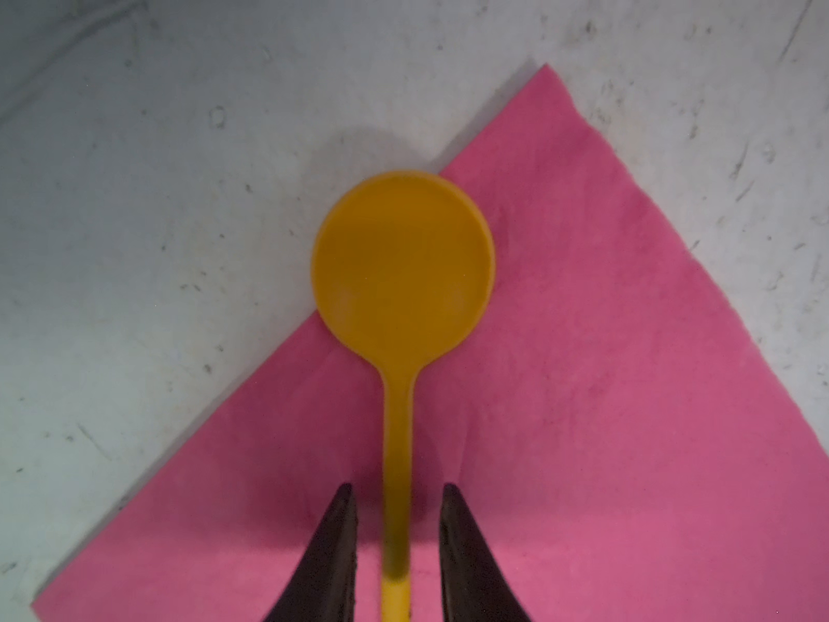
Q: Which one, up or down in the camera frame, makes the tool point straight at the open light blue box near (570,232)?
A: Not in frame.
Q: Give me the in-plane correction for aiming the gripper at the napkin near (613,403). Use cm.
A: Right 6.0 centimetres, up 2.1 centimetres.
